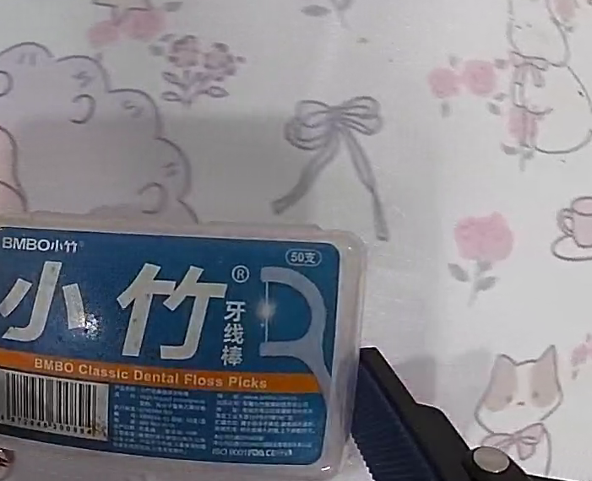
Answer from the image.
Of pixel (x=490, y=78) and the floss pick box at (x=171, y=343), the one sitting further away is pixel (x=490, y=78).
In this image, the depth of the flowery mat at (x=453, y=31) is roughly 16.5 centimetres.
Comparing pixel (x=214, y=104) and pixel (x=296, y=326), the smaller distance from the camera belongs to pixel (x=296, y=326).
Of pixel (x=107, y=65) and pixel (x=183, y=397), the one farther from the camera is pixel (x=107, y=65).
